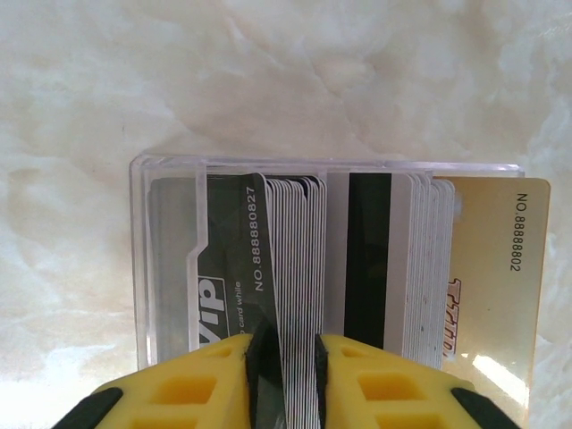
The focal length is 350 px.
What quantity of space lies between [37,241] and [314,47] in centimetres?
12.8

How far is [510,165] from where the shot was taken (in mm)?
200

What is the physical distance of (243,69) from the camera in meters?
0.137

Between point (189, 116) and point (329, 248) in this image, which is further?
point (189, 116)

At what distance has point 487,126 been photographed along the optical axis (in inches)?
7.47

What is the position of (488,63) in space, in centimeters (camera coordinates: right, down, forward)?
(10.8, -8.2, 18.5)

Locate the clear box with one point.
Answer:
(138, 268)

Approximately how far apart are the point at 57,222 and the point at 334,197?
0.095m

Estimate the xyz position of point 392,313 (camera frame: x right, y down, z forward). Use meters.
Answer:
(0.032, 0.028, 0.104)

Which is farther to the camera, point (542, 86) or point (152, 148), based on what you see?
point (542, 86)

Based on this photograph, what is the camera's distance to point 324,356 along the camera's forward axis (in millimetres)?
77

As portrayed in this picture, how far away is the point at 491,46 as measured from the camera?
18.4 centimetres

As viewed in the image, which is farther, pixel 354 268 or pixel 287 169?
pixel 287 169

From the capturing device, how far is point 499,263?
0.399ft

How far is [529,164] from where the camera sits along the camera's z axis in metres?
0.206

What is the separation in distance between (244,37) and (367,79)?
0.058 metres

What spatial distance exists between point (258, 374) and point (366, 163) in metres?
0.107

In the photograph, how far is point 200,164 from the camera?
5.33 inches
